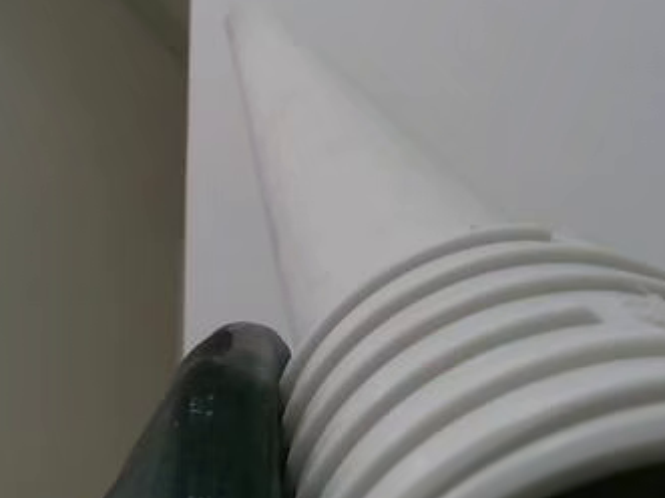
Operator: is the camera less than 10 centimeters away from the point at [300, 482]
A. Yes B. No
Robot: A
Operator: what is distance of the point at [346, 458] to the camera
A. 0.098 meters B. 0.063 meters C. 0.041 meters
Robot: B
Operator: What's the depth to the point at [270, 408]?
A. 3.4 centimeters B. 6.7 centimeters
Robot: B
